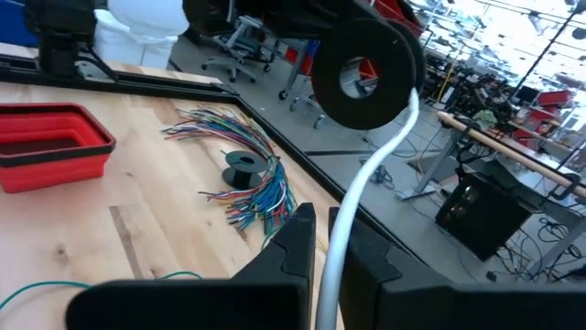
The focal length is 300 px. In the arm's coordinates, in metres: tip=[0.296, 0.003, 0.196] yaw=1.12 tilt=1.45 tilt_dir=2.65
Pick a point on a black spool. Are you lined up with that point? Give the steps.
Black spool: at (363, 71)
Going straight down, the gripper lands: below the picture
Error right in the picture ≈ 0.024 m
Error up in the picture ≈ 0.114 m
Picture right, in the arm's axes = (cos(yaw), sin(yaw)) = (cos(1.12), sin(1.12)) = (0.436, 0.900)
Picture up, in the arm's axes = (-sin(yaw), cos(yaw)) = (-0.900, 0.436)
Move = error right × picture right + error up × picture up = 0.024 × (0.436, 0.900) + 0.114 × (-0.900, 0.436) = (-0.092, 0.071) m
Goal = tip + move = (0.296, 0.003) + (-0.092, 0.071) = (0.204, 0.074) m
Length of the move = √((-0.092)² + 0.071²) = 0.116 m
Lined up (within 0.02 m)? 0.116 ≥ 0.02, so no
